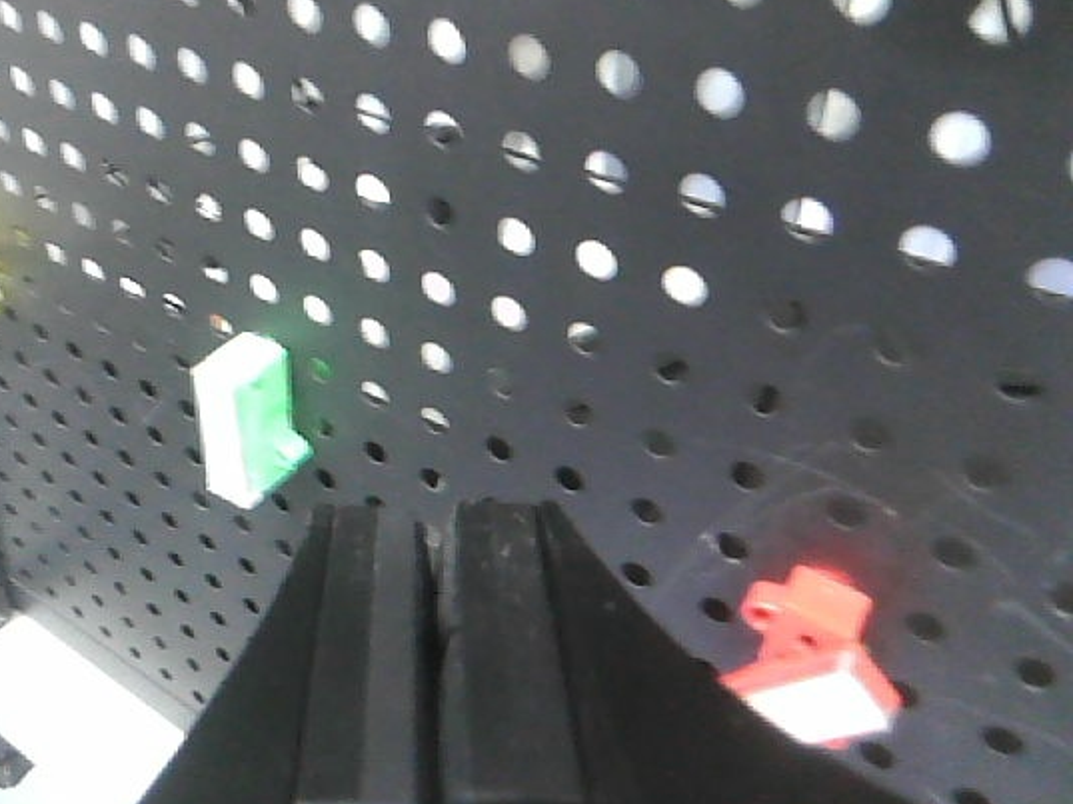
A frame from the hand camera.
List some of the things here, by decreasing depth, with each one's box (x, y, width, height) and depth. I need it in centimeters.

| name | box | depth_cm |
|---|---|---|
| green plastic block | [192, 334, 120, 174] | 23.3 |
| red plastic block | [721, 566, 180, 182] | 17.9 |

